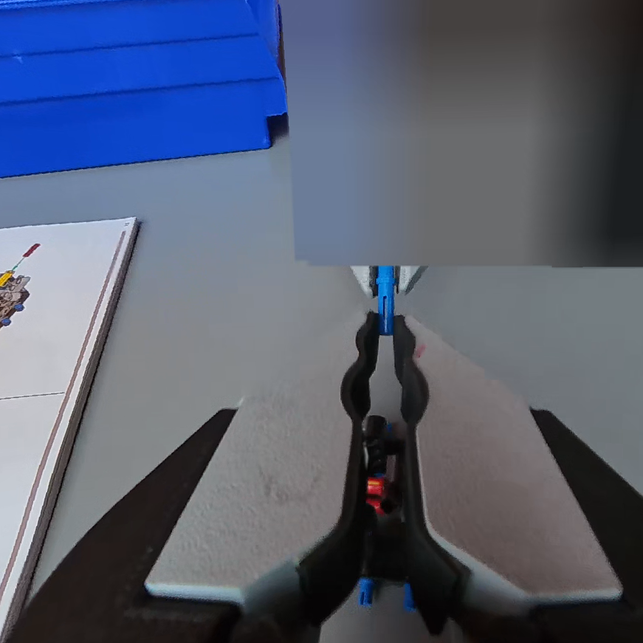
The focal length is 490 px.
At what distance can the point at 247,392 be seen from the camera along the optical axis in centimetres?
23.7

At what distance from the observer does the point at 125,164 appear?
38.8cm

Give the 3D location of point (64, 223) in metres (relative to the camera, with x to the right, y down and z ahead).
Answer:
(-0.156, -0.057, 0.340)

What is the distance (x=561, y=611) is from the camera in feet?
0.182

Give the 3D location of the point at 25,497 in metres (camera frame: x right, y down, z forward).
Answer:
(-0.117, 0.074, 0.212)

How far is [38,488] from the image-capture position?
0.213 metres

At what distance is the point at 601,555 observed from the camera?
0.061 metres

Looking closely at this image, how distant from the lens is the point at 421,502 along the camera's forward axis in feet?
0.238

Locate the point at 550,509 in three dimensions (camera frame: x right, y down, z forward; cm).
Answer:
(3.6, 2.9, 6.9)

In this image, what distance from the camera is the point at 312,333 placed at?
25.6cm

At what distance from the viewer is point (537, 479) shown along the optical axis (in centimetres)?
7.4

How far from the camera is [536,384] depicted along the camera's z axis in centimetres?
21.6
